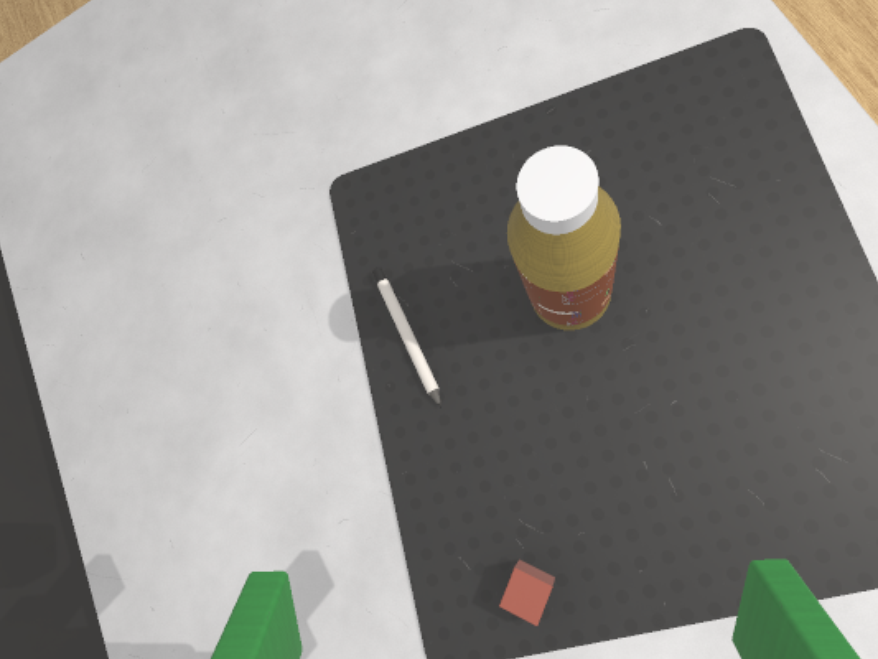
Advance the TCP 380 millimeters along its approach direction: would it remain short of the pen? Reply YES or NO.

NO

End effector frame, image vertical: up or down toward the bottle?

up

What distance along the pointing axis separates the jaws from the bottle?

130 millimeters

